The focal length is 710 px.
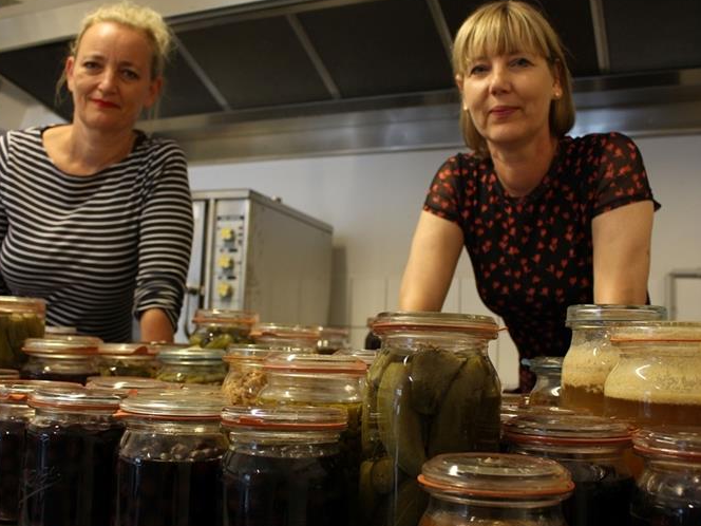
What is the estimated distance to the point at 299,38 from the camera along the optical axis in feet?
7.77

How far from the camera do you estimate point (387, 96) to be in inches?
104

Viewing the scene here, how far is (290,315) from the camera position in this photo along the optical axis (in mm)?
2727

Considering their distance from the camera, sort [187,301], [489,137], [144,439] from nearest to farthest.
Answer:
[144,439]
[489,137]
[187,301]

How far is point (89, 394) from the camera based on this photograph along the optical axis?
663mm

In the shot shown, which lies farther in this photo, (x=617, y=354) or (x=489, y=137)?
(x=489, y=137)

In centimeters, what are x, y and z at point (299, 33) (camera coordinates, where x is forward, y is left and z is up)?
(235, 17, 75)

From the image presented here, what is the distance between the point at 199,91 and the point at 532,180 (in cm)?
188

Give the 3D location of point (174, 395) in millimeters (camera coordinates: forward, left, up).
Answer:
(618, 153, -115)

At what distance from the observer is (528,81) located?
4.07 ft

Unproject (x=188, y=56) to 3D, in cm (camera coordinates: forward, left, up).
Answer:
(260, 59, 75)

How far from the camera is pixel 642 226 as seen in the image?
1160mm

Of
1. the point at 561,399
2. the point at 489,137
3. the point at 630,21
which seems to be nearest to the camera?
the point at 561,399

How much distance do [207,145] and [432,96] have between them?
1.12 m

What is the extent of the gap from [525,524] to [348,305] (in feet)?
8.32

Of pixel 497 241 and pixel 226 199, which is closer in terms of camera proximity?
pixel 497 241

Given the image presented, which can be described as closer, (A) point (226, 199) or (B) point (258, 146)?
(A) point (226, 199)

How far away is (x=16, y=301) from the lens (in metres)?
0.99

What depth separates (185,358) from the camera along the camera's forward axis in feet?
2.78

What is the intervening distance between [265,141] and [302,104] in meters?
0.34

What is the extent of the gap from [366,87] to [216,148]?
87 cm

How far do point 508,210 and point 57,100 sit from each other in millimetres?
2049

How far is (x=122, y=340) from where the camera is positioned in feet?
5.37
